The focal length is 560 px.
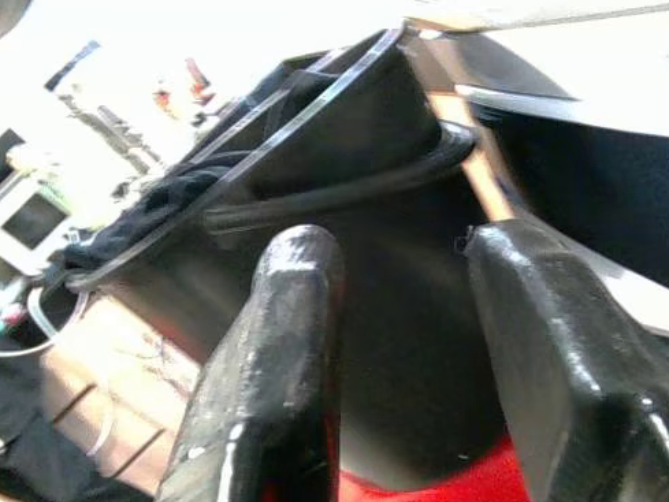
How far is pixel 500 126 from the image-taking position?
12.73 inches

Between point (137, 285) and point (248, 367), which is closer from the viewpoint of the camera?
point (248, 367)

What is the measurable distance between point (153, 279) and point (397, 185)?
0.493 ft

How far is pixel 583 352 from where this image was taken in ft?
0.191

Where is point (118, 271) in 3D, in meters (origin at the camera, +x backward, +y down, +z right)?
(-0.313, 0.012, -0.120)

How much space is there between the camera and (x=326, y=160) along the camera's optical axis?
1.016 ft

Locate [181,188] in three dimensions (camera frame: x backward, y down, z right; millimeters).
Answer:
(-321, -36, -87)

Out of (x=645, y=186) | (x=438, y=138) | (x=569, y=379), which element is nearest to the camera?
(x=569, y=379)

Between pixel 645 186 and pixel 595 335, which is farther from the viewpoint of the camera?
pixel 645 186

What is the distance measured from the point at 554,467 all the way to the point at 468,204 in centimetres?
31.7

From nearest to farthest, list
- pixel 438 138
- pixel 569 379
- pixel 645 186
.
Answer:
pixel 569 379, pixel 645 186, pixel 438 138

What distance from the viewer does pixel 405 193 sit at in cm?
33.7

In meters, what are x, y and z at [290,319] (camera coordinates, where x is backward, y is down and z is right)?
(-0.066, 0.008, -0.005)

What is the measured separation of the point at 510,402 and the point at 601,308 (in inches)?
0.83

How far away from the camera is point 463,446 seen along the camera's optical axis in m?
0.400

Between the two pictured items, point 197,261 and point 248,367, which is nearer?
point 248,367

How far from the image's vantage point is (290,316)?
0.218ft

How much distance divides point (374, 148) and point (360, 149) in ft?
0.033

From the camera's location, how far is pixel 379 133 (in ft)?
1.076

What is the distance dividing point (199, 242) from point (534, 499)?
0.249 metres

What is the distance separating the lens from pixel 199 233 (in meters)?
0.294

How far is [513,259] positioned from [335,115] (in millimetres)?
249

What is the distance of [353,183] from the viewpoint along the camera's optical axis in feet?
1.041
